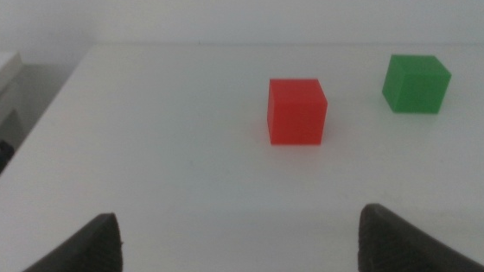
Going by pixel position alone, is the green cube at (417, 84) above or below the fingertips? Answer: Above
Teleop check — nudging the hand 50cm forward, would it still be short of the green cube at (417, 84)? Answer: Nope
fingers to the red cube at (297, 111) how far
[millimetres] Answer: 268
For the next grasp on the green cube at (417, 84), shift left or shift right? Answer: right
